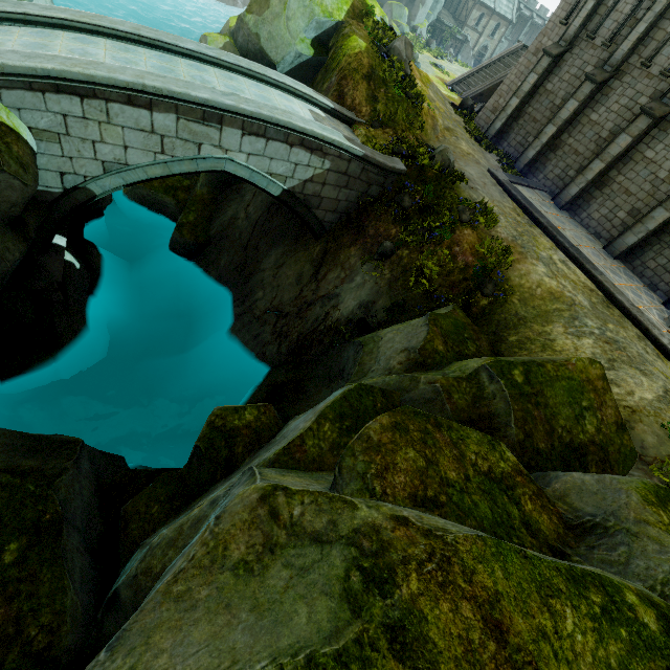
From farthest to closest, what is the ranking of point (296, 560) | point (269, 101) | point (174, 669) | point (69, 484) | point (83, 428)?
point (83, 428)
point (269, 101)
point (69, 484)
point (296, 560)
point (174, 669)

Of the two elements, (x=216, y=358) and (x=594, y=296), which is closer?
(x=594, y=296)

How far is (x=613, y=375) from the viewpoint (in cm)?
852

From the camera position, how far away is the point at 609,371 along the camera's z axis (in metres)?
8.65

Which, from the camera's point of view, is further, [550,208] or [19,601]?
[550,208]

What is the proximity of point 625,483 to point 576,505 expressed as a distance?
73 cm

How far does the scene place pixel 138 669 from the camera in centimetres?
218

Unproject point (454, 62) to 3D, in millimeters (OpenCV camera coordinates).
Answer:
(16157, -36760, 45156)

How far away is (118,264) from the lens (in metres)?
15.6

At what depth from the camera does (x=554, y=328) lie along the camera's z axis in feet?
32.6

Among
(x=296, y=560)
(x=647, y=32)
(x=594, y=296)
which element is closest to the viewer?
(x=296, y=560)

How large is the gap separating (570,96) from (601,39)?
97.1 inches

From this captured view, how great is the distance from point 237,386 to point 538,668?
13430 millimetres

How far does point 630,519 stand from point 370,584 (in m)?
3.89

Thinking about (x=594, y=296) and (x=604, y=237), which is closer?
(x=594, y=296)

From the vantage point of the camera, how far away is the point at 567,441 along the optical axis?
6418 millimetres

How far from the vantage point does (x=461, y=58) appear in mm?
54500

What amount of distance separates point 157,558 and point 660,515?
6742mm

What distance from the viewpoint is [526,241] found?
12.2 m

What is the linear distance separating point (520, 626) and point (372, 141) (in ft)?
42.9

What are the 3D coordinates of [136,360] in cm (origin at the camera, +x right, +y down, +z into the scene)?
(-868, 112, 1466)

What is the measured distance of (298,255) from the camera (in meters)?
13.8

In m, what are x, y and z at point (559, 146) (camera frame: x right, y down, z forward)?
(11.10, -9.34, 16.56)
